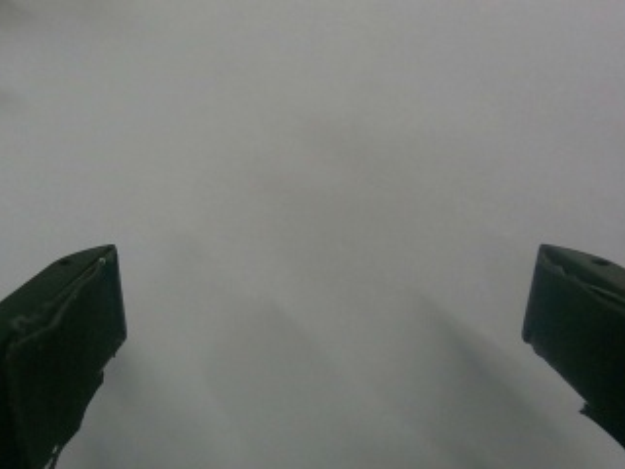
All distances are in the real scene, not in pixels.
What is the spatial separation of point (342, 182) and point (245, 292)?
0.051 metres

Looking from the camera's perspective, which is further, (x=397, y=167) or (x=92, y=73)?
(x=92, y=73)

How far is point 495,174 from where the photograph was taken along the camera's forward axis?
0.485ft

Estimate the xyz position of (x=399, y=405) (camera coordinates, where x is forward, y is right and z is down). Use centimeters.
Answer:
(11.1, 2.2, 4.4)

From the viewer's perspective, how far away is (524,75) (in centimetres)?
17.2

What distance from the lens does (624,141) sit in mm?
154

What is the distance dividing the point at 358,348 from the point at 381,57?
0.124 metres

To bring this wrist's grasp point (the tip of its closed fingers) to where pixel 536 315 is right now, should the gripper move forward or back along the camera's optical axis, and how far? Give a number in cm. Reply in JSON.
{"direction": "back", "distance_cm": 2.5}

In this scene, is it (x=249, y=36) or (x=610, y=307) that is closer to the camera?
(x=610, y=307)

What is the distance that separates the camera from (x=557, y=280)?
0.082 m

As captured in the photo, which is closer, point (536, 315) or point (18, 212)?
point (536, 315)

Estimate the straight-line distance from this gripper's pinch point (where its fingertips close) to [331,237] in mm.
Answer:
25

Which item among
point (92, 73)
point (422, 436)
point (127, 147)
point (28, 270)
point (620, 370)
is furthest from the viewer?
point (92, 73)

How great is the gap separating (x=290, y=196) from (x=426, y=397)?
7.4cm

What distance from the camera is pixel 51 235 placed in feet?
0.454

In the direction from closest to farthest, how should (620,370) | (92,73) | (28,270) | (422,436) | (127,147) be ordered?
(620,370) < (422,436) < (28,270) < (127,147) < (92,73)

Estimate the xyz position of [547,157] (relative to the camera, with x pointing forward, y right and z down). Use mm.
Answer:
(151, 81, -27)

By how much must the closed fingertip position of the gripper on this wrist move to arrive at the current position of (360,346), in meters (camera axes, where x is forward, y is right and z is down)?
(0.006, 0.011, 0.025)

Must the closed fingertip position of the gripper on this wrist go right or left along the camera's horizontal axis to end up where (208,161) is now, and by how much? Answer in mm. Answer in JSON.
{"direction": "left", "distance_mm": 40}

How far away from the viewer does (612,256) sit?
132mm

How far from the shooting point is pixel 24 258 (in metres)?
0.134

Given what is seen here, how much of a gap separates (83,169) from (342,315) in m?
0.110

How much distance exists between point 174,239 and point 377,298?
6.7cm

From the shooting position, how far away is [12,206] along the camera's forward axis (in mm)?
145

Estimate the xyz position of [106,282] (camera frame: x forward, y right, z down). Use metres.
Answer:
(0.080, -0.040, 0.009)

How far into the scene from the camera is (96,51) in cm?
18.9

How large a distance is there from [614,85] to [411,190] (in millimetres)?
96
